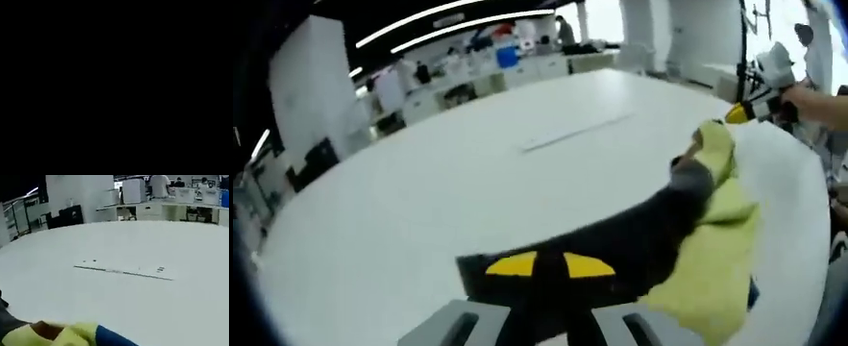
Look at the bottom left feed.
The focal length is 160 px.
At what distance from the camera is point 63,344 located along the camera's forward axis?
0.418 feet

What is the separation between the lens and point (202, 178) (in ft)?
15.90

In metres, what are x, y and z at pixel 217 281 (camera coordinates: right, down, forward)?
(0.210, 0.037, 0.279)

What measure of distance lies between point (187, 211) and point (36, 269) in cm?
456.2

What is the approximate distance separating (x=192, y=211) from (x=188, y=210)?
11.3cm

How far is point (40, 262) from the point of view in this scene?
1.930 ft

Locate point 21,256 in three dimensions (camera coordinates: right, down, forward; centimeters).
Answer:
(-51.0, -4.4, 78.0)

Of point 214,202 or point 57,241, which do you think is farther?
point 214,202

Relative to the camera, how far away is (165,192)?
12.591ft

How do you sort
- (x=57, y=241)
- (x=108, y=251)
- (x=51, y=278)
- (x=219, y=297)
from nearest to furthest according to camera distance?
(x=219, y=297)
(x=51, y=278)
(x=108, y=251)
(x=57, y=241)

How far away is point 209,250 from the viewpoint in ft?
1.41

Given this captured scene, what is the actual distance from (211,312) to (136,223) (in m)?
0.77

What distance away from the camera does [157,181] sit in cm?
379.9

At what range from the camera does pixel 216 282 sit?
0.28 metres

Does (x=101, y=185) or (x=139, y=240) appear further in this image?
(x=101, y=185)

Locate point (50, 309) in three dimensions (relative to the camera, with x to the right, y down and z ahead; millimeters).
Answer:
(-133, 92, 300)

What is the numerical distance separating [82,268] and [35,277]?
0.17 meters

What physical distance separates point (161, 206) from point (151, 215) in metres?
0.20

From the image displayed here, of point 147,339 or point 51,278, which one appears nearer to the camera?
point 147,339

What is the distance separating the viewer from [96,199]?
2857 mm

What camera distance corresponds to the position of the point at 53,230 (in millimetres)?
1318

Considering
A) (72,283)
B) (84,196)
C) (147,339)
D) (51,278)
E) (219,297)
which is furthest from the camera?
(84,196)

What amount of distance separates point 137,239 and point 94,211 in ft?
7.98
